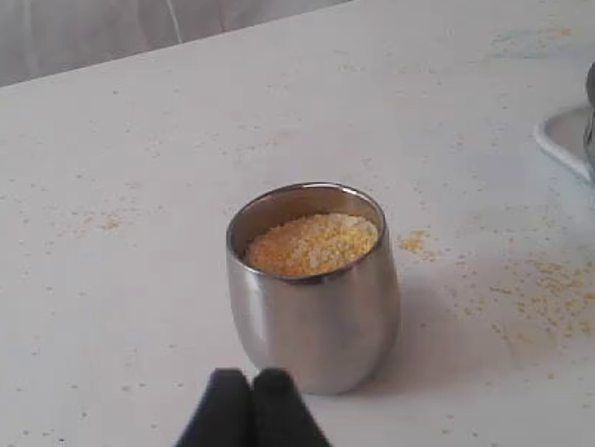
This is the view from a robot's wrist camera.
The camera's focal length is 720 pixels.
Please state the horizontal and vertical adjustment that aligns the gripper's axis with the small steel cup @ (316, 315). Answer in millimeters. 27 mm to the right and 56 mm down
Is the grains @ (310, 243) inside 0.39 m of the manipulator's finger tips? yes
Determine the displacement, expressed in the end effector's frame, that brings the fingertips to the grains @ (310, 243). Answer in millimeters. 28 mm to the right, 40 mm down and 182 mm forward
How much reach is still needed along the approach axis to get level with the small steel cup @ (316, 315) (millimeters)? roughly 146 mm
